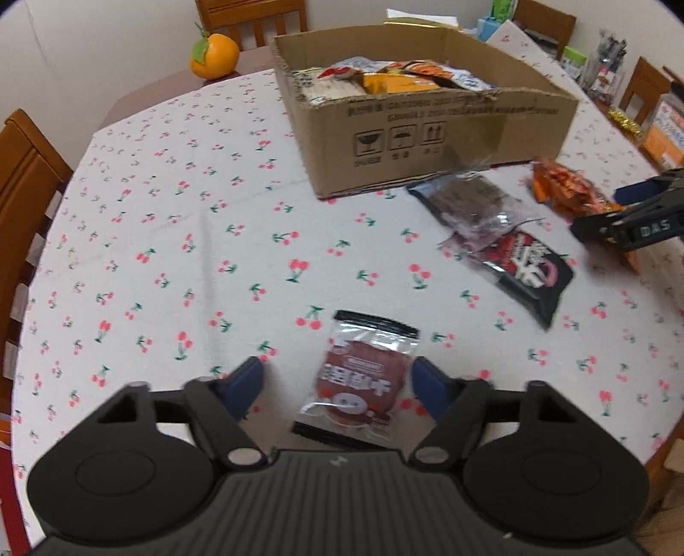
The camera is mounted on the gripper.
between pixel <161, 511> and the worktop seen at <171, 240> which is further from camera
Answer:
The worktop seen at <171, 240>.
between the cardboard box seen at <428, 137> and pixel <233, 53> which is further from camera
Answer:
Pixel <233, 53>.
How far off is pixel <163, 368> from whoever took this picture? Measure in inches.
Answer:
6.5 in.
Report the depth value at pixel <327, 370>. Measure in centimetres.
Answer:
15.1 cm.
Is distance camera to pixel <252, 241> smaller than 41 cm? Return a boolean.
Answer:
True
